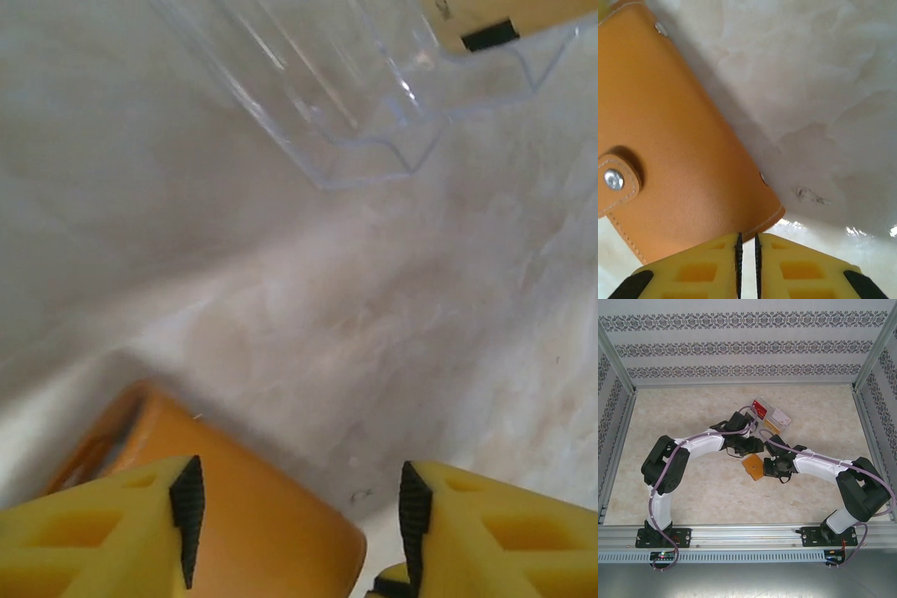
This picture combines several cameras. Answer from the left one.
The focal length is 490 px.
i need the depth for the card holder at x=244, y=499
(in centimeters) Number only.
12.8
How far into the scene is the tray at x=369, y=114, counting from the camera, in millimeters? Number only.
152
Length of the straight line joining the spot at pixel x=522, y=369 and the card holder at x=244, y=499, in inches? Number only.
6.8
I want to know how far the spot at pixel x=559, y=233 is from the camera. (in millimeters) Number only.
245
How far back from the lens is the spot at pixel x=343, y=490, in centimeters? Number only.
17.7
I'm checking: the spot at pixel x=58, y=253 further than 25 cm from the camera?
No.
